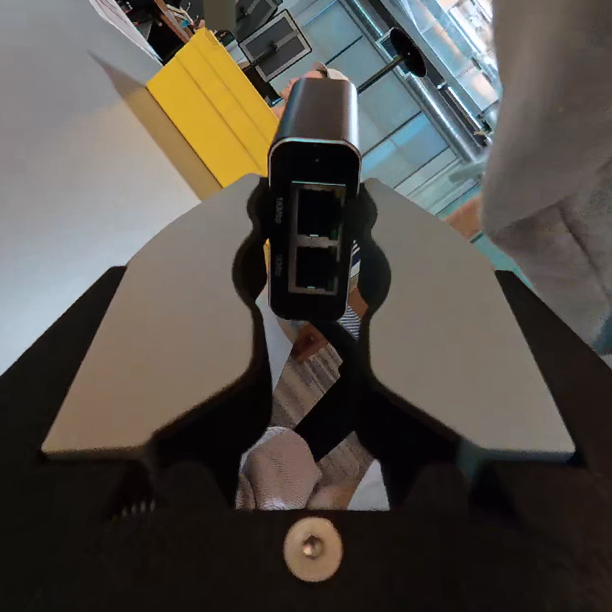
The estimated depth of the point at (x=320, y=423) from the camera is 54.1 cm.
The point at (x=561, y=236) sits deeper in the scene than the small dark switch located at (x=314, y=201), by 5.9 cm.
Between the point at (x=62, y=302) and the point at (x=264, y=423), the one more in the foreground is the point at (x=264, y=423).
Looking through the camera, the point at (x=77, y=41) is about 41.0 cm away.
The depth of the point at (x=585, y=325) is 23.1 cm.
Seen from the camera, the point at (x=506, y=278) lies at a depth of 9.0 cm.
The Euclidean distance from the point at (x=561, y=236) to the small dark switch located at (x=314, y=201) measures 11.2 cm.
